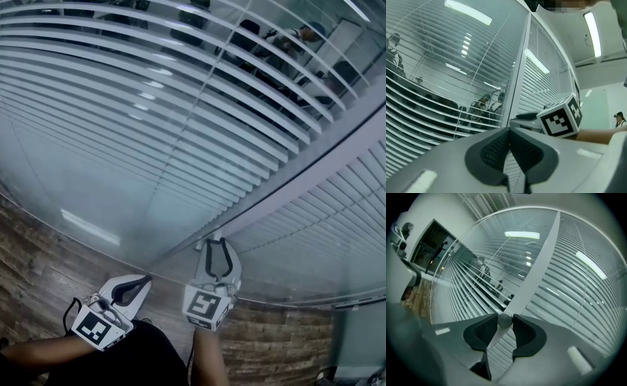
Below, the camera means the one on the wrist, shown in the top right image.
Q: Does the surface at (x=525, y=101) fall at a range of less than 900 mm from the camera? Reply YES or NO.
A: YES
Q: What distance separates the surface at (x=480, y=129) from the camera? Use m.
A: 0.246
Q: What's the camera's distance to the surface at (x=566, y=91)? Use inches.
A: 30.7
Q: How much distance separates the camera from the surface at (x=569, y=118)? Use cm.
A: 10.7
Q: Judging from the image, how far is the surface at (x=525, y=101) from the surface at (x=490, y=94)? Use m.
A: 0.185
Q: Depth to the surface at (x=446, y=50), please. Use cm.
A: 20.0
